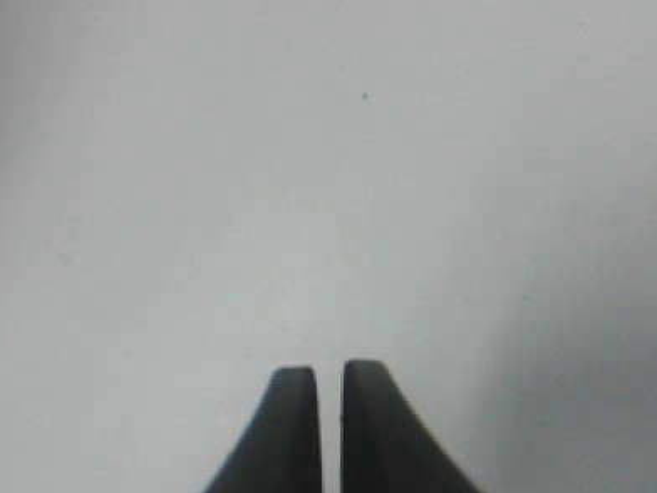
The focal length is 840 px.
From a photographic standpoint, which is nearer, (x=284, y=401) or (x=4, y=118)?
(x=284, y=401)

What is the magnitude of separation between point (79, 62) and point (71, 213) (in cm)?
4.7

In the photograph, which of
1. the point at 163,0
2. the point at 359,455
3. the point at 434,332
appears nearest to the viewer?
the point at 359,455

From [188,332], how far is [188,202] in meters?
0.037

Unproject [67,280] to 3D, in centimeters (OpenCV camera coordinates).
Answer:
(-7.6, 1.0, 24.2)

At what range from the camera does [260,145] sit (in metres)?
0.235

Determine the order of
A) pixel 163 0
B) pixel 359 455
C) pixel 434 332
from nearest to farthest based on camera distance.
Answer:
pixel 359 455 < pixel 434 332 < pixel 163 0

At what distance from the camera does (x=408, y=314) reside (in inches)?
8.64

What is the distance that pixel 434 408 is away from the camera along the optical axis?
215 millimetres

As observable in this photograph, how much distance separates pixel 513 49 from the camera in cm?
22.2

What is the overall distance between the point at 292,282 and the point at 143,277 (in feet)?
0.144

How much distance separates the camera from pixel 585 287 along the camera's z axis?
8.32 inches

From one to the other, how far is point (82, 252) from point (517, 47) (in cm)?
13.5

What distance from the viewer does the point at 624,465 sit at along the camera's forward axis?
20.5 centimetres

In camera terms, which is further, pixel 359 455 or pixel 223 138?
pixel 223 138

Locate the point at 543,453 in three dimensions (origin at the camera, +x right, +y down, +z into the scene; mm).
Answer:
(52, 50, 209)

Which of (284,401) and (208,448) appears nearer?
(284,401)

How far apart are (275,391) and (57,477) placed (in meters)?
0.152

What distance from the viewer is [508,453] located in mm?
211

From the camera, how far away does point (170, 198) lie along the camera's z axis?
0.782 feet

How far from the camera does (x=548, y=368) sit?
21.1 centimetres

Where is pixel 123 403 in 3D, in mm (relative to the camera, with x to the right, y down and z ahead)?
(-57, 43, 234)

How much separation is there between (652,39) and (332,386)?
0.398 feet
